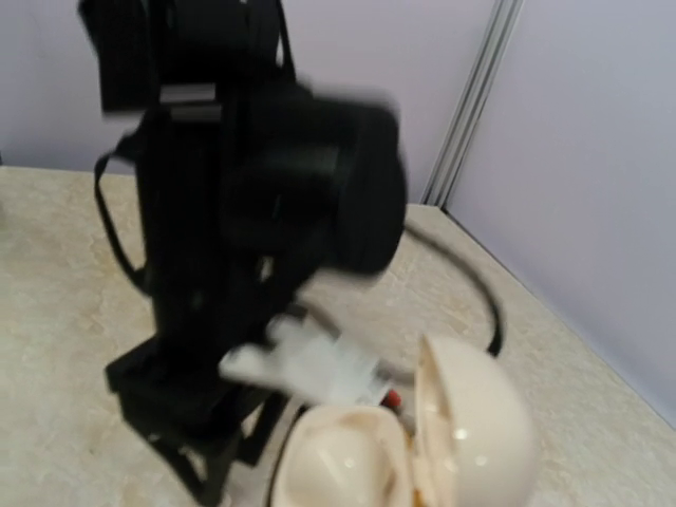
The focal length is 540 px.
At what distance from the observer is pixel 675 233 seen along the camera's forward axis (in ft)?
1.974

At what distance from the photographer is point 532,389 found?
1.791 ft

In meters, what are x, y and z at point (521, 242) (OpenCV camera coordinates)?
(0.301, -0.018, 0.835)

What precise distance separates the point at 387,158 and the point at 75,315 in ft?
1.158

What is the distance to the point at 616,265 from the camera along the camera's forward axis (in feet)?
2.221

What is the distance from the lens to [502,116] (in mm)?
879

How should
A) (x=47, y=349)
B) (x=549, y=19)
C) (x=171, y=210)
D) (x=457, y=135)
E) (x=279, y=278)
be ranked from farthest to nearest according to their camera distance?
(x=457, y=135) → (x=549, y=19) → (x=47, y=349) → (x=171, y=210) → (x=279, y=278)

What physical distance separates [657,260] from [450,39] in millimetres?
486

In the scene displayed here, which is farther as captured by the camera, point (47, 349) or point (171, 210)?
point (47, 349)

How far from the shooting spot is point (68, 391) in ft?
1.212

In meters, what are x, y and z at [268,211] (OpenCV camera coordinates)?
(-0.024, -0.016, 0.201)

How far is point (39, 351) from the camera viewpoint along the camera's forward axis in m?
0.394

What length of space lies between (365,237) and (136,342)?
0.308 meters

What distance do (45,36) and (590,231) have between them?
0.779m

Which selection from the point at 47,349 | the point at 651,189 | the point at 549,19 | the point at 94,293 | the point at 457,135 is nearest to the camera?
the point at 47,349

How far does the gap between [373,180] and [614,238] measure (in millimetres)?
607

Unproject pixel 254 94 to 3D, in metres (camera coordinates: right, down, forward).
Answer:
(-0.032, -0.064, 0.210)

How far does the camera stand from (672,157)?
607 millimetres

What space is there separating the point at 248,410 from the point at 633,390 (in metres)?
0.543

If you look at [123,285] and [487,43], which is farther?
[487,43]

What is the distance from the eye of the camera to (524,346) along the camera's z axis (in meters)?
0.617

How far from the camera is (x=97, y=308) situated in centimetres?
46.0
